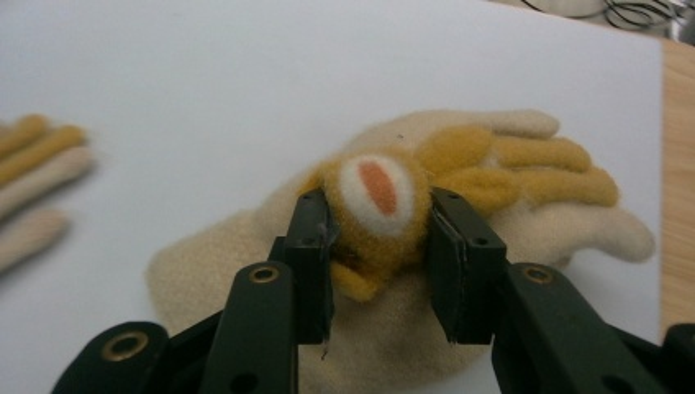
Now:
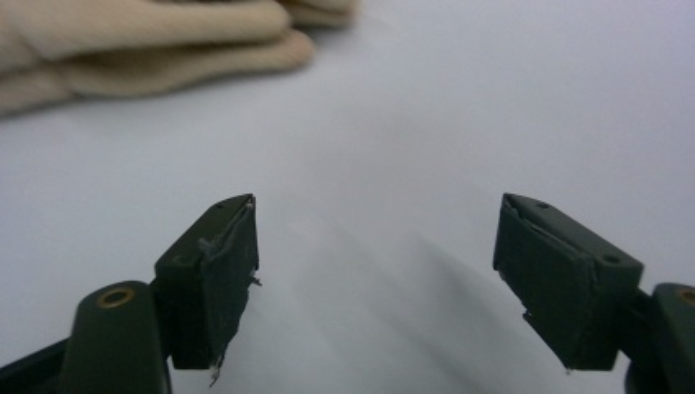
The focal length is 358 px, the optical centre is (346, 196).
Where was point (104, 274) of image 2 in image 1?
out of view
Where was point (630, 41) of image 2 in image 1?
[330, 127]
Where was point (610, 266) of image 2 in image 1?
on the gripper
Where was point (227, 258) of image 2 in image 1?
on the gripper
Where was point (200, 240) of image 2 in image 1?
on the gripper
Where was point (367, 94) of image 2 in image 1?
[85, 230]
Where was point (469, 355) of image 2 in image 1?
out of view
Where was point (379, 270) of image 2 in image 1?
out of view
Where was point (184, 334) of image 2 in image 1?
on the gripper
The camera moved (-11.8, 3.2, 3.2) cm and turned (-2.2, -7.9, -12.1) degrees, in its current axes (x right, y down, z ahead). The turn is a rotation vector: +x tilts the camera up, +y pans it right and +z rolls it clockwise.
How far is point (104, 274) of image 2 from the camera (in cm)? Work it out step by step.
Match in image 1: out of view, so can't triangulate
Depth ≈ 12.7 cm
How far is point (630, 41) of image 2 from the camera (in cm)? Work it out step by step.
Match in image 1: (330, 127)
Lens distortion: small
Without the rotation = (330, 127) rotated by (2.2, 7.9, 12.1) degrees = (396, 116)
Shift in x = 396 - 630 = -234 px
Pixels from centre = 396 - 346 = 50 px
Depth = (focal length * move right - pixels from centre * move ahead) / shift = (358 * (-11.8) - 50 * 3.2) / (-234) = (-4224.4 - 160) / (-234) = -4384.4 / (-234) = 18.7 cm
